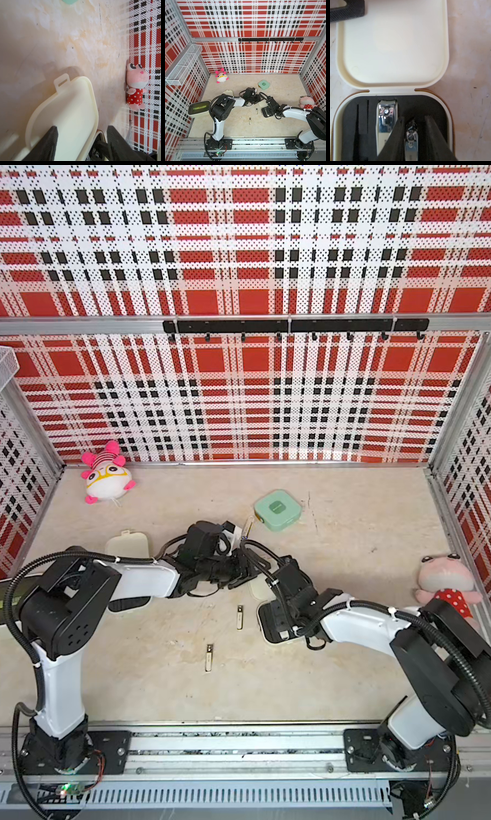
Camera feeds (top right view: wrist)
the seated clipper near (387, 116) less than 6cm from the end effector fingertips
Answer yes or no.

yes

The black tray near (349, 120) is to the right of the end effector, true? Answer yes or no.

no

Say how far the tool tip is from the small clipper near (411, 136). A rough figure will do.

Roughly 1cm.

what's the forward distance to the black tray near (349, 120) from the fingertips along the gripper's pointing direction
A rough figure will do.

1cm more.

